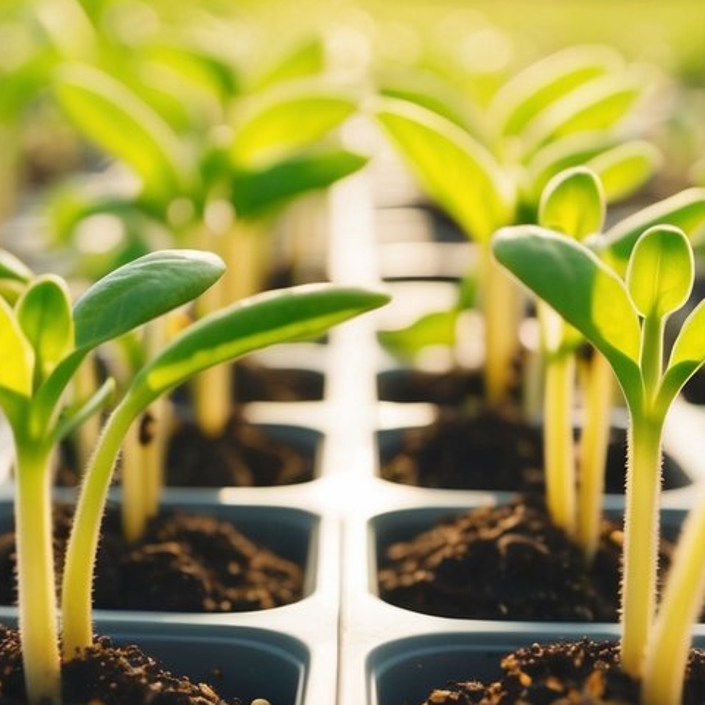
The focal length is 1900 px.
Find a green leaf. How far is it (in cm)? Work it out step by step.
Position in the image: (249, 331)
Endpoints: (129, 387), (386, 295)
Size in the image = √((386 − 129)² + (387 − 295)²) = 273 px
Physical size ≈ 2.5 cm
Distance from the camera = focal length × physical size ÷ size in the image = 1900 × 2.5 ÷ 273 = 17.4 cm
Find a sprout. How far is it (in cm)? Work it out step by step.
Position in the image: (46, 374)
Endpoints: (52, 699), (68, 289)
Size in the image = √((68 − 52)² + (699 − 289)²) = 410 px
Physical size ≈ 4.0 cm
Distance from the camera = focal length × physical size ÷ size in the image = 1900 × 4.0 ÷ 410 = 18.5 cm
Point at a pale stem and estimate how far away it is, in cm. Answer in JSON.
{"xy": [698, 566], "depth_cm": 18.2}
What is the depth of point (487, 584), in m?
0.233
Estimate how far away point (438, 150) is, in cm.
22.9
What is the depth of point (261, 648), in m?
0.218
